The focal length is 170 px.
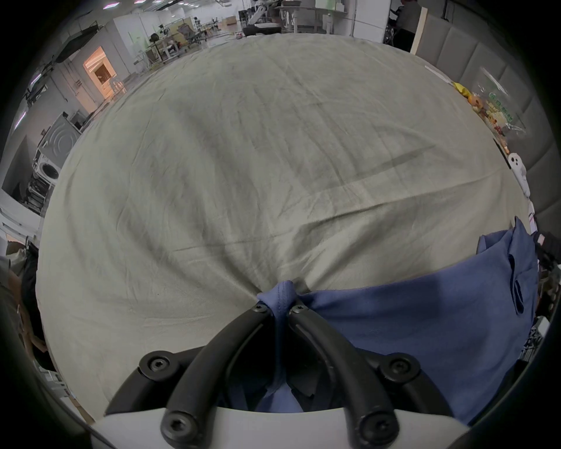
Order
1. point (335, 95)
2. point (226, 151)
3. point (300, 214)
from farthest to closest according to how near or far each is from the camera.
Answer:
point (335, 95) > point (226, 151) > point (300, 214)

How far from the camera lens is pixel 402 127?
0.138 m

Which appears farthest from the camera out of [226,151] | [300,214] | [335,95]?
[335,95]

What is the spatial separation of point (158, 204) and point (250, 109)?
132mm

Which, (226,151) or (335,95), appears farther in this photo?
(335,95)

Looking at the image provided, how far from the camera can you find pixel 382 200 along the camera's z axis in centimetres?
11.0

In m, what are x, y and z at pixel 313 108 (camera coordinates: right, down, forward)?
(0.035, -0.124, 0.146)

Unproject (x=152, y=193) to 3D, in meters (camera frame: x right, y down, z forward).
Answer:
(-0.119, -0.029, 0.122)

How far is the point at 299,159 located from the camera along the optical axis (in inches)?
4.85

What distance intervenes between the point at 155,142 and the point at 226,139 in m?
0.104

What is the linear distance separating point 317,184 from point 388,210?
5.7 centimetres

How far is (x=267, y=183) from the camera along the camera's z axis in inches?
4.62

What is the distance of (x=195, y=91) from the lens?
0.182m

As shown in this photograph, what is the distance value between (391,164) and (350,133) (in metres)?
0.048

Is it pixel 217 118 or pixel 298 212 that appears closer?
pixel 298 212

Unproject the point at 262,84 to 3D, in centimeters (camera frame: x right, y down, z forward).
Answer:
(-2.5, -18.9, 17.0)

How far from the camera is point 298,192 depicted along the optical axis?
11.4cm

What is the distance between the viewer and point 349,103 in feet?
0.493

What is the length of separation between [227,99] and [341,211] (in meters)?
0.189

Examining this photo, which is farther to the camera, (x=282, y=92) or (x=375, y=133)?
(x=282, y=92)

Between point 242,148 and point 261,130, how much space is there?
0.027m

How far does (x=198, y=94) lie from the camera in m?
0.175

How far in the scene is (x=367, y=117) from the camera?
0.141 metres
